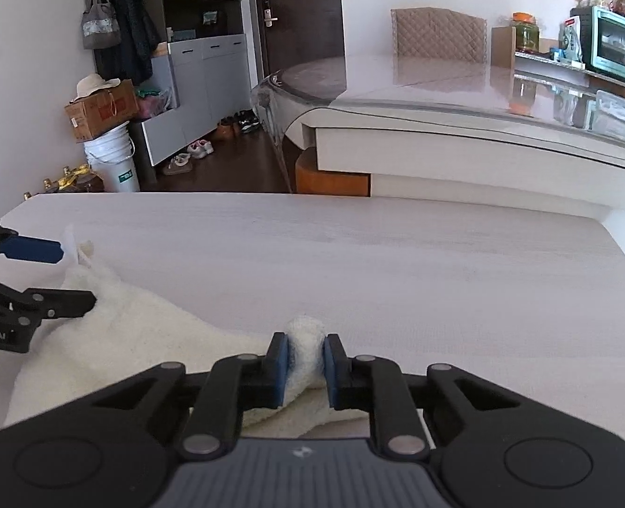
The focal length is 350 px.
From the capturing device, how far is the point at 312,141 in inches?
12.15

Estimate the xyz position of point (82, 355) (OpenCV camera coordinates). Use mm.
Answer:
(-131, 57, 161)

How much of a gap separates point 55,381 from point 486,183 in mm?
348

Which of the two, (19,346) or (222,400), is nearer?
(222,400)

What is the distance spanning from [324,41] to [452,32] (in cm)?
200.0

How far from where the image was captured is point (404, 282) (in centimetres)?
22.0

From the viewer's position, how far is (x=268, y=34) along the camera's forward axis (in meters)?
2.92

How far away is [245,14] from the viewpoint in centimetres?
270.1

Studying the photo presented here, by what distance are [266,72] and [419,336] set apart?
11.540 feet

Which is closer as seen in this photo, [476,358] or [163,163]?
[476,358]

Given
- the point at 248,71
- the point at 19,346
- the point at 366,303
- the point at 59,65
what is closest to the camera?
the point at 19,346

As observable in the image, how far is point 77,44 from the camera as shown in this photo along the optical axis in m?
1.49

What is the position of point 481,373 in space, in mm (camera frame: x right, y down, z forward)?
(87, 61, 156)

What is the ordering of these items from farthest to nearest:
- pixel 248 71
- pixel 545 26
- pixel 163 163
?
pixel 248 71 > pixel 163 163 > pixel 545 26

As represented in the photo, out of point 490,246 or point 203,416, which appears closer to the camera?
point 203,416

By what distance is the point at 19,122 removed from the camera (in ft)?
4.17

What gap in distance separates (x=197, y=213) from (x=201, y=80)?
8.252 feet

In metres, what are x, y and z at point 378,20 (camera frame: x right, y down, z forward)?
(0.323, -1.114, 1.374)

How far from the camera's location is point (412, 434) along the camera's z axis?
5.9cm

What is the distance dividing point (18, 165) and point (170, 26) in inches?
59.93

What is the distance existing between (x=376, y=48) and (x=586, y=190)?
1.54 m

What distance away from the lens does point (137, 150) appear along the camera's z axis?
1.97 m

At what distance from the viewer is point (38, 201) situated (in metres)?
0.41
